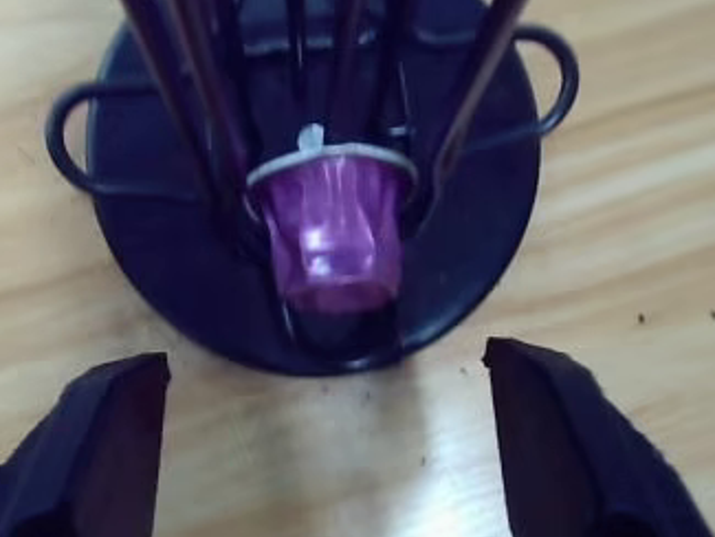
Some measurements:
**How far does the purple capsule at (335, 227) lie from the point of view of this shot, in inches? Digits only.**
5.1

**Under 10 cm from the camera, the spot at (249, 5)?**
no

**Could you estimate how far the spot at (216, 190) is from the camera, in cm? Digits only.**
13.2

